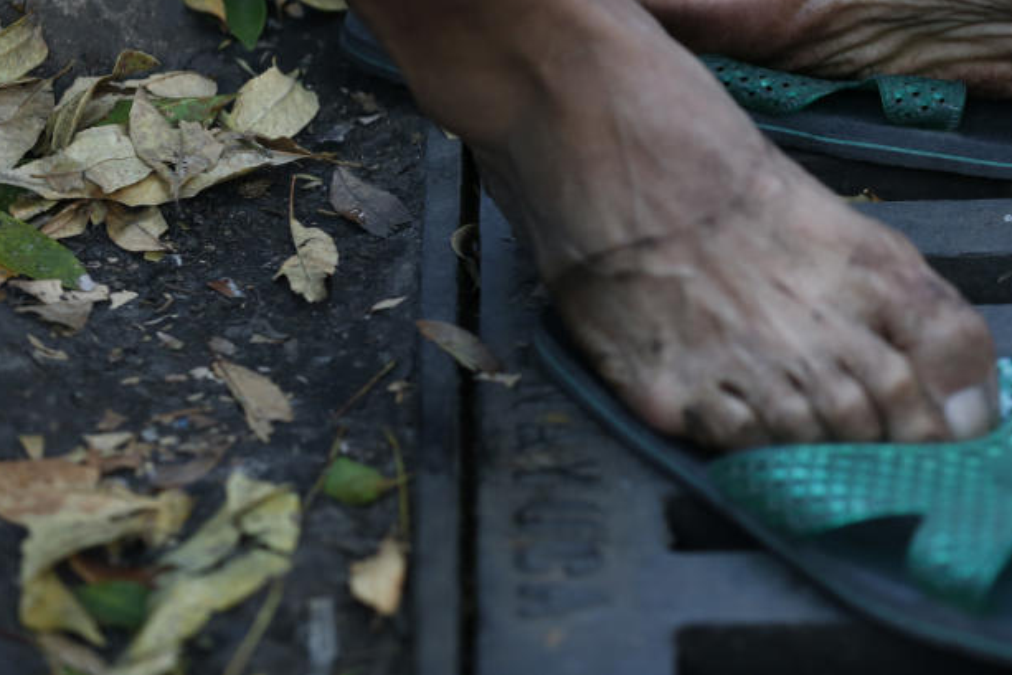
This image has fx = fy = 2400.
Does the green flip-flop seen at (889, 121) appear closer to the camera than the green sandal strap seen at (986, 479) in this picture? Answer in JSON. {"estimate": false}
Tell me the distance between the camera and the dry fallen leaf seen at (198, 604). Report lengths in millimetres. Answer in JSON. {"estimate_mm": 653}
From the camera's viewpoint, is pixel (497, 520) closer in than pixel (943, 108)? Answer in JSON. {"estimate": true}
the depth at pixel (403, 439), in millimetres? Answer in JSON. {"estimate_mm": 718}
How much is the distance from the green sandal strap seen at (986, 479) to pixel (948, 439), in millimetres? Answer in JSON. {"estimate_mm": 19}
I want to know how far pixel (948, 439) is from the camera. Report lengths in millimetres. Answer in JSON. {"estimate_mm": 679}
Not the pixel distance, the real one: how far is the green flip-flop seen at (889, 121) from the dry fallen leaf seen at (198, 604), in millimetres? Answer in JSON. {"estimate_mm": 309}
